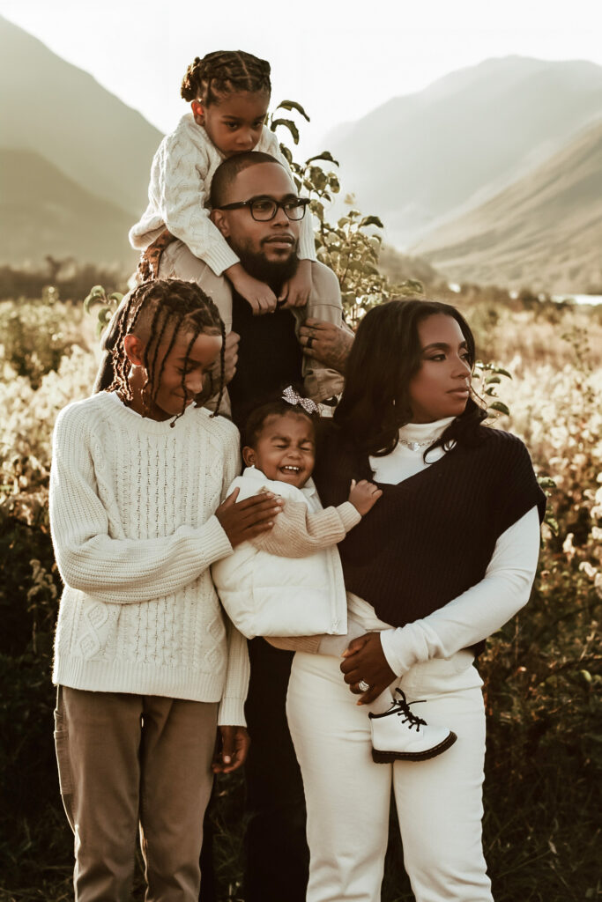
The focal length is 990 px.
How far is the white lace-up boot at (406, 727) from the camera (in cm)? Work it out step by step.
Endpoints: (371, 737), (457, 737)
Real size ≈ 21.0 cm
Size in pixels = 457 − 371 = 86 px
Distance = focal length × real size / size in pixels = 990 × 21.0 / 86 = 241.7 cm
